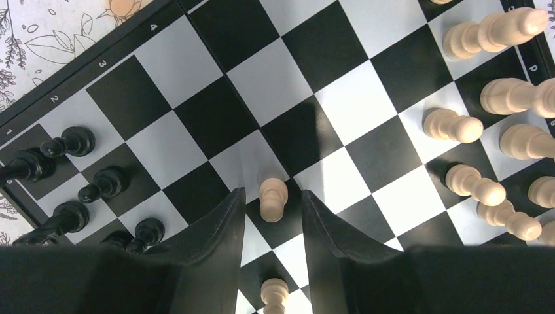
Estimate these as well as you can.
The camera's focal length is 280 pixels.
- gap fingertips the tan pawn located at (447, 125): 9.0 cm
- sideways alignment to the board located at (224, 101): Left 2.5 cm
- gripper advance needed to reach the board located at (224, 101): 3.2 cm
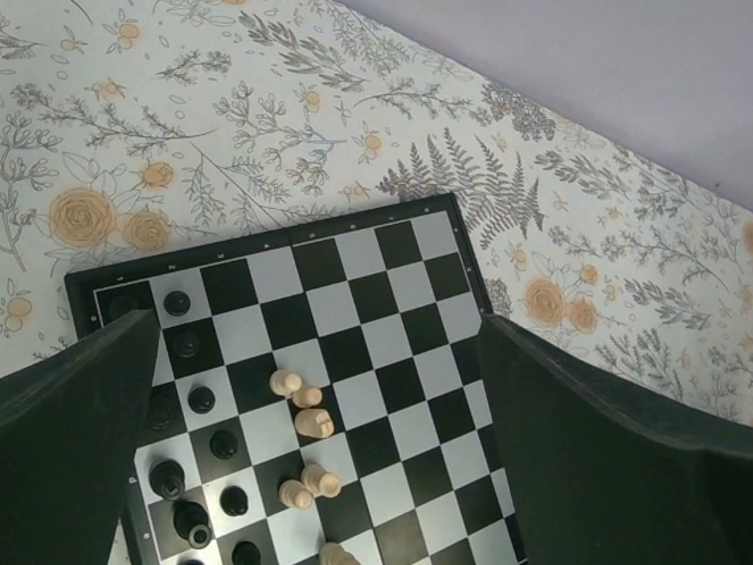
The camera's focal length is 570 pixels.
- gap fingertips the tan pawn located at (295, 498): 21.6 cm
- sideways alignment to the flowery table cover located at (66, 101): Left 17.0 cm
- gripper advance needed to reach the board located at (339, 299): 14.5 cm
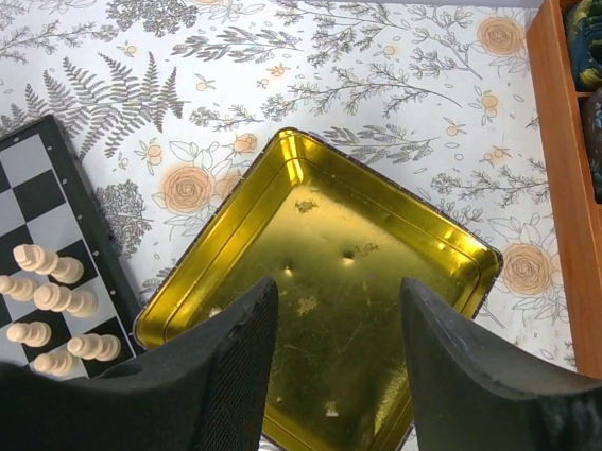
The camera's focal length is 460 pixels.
- gap fingertips the small tan pawn located at (29, 333): 24.7 cm
- sideways alignment to the board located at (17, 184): Left 24.0 cm
- gripper advance needed to reach the shiny gold tin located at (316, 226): 14.0 cm
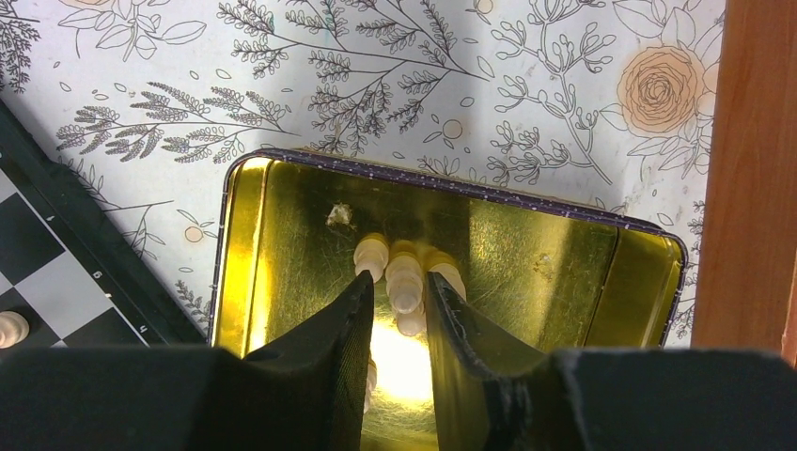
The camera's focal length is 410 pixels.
- gap fingertips the white flower-printed table cover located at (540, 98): 10.8 cm
- sideways alignment to the shiny gold rectangular metal tin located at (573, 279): Right 8.5 cm
- gripper advance needed to reach the shiny gold rectangular metal tin: 2.8 cm
